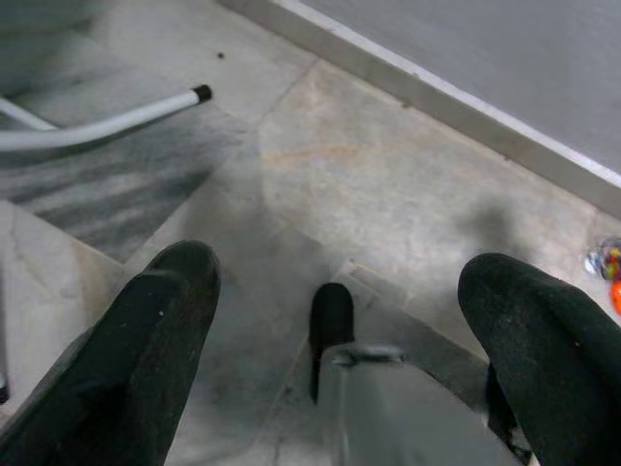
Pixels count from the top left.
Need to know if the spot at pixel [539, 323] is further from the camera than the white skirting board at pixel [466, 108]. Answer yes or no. no
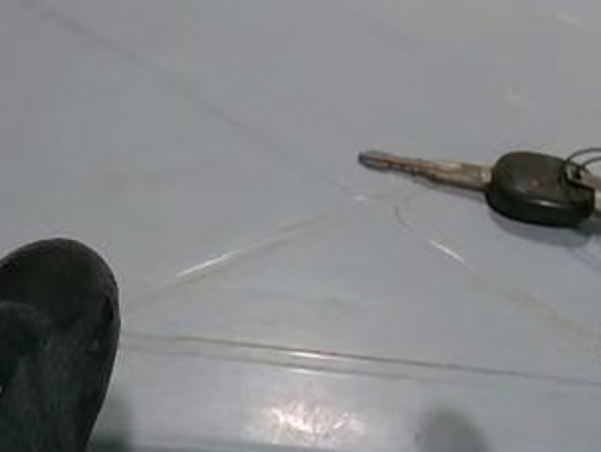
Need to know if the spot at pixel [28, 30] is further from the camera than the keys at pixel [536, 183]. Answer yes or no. yes
